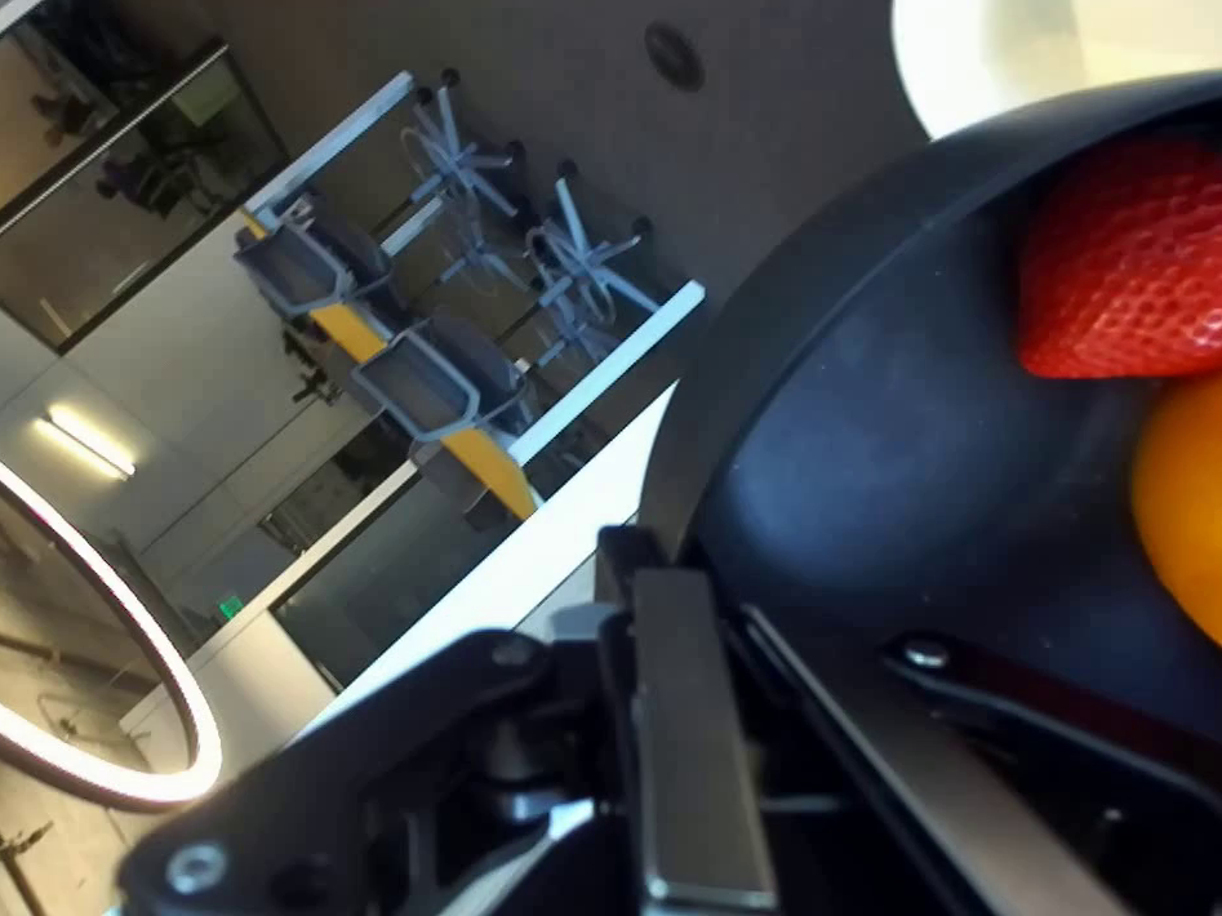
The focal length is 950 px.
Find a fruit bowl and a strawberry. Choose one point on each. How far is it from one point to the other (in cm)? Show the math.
Fruit bowl: pixel (892, 479), depth ≈ 22.0 cm
Strawberry: pixel (1161, 234), depth ≈ 17.0 cm
Gap across the image ≈ 5.2 cm
Depth gap = 22.0 - 17.0 = 5.0 cm
Distance = sqrt(gap across the image^2 + depth gap^2) = sqrt(5.2^2 + 5.0^2) = 7.2 cm
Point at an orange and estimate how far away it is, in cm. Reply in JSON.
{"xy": [1213, 472], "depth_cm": 19.0}
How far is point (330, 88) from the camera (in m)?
5.045
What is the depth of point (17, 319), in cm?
616.1
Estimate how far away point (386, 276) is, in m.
4.003
